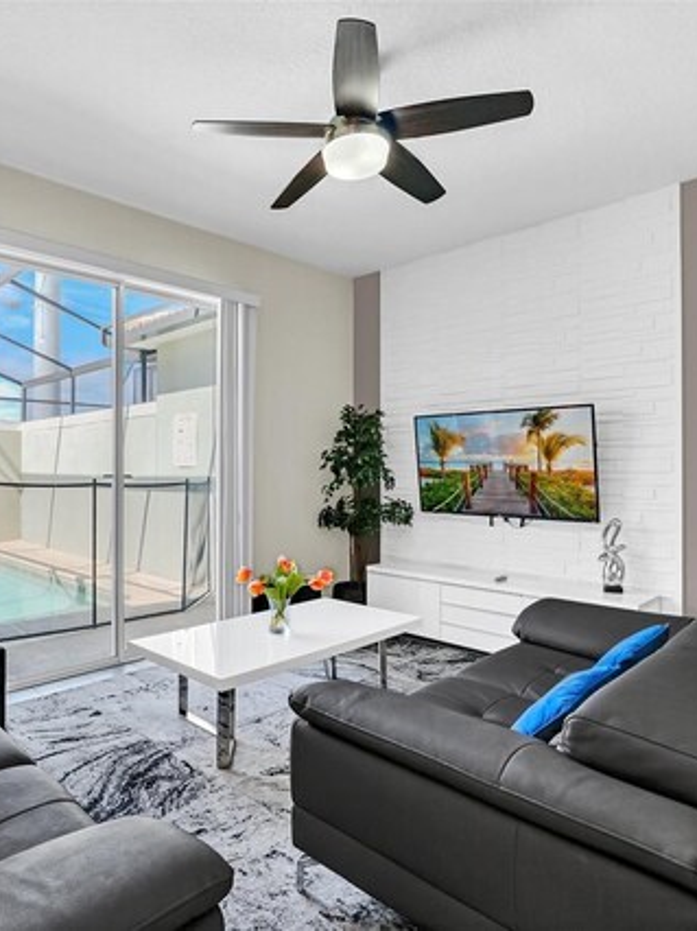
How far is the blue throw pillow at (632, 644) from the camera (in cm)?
193.6
